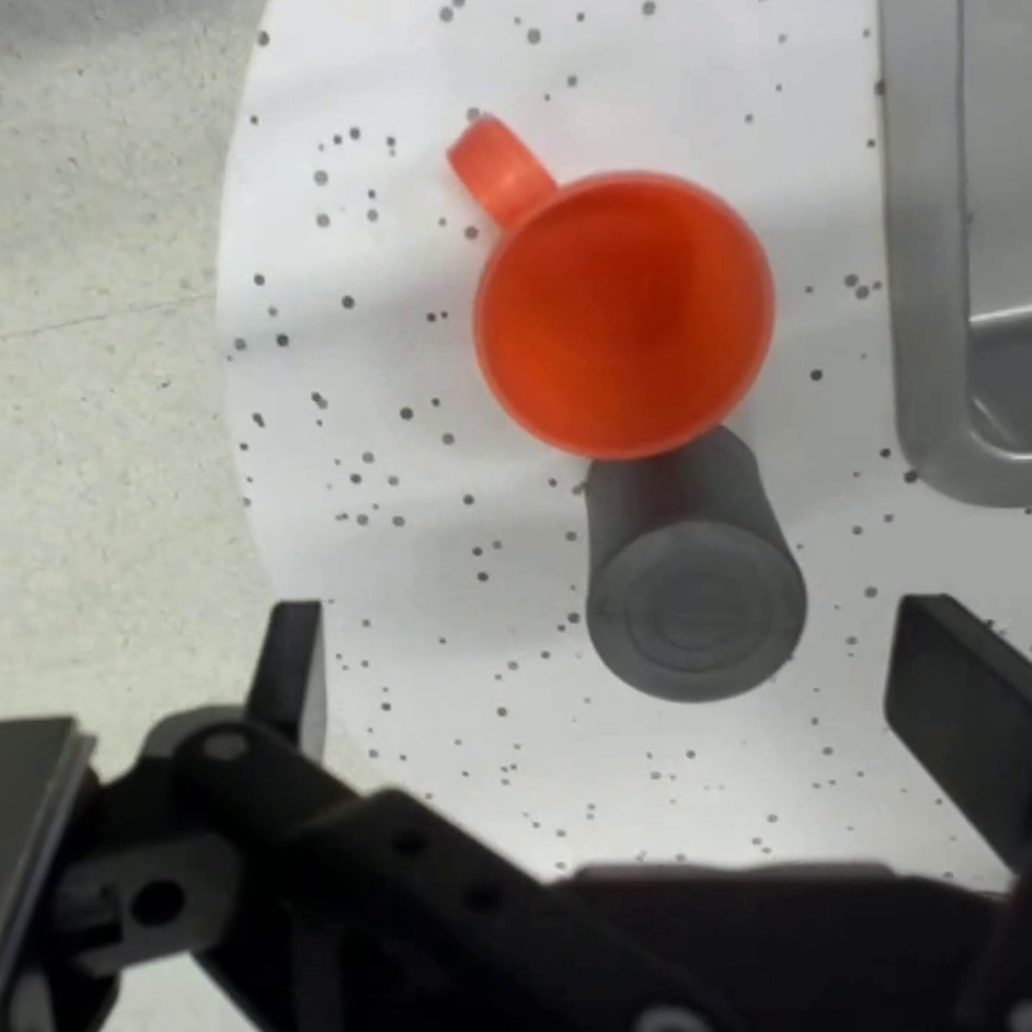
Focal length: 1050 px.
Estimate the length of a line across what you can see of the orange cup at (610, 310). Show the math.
True span ≈ 5.7 cm
Edge pixels: (484, 270), (762, 360)
Span in pixels = √((762 - 484)² + (360 - 270)²) = 292 px
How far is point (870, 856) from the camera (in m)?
0.306
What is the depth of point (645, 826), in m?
0.310
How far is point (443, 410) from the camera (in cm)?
26.3
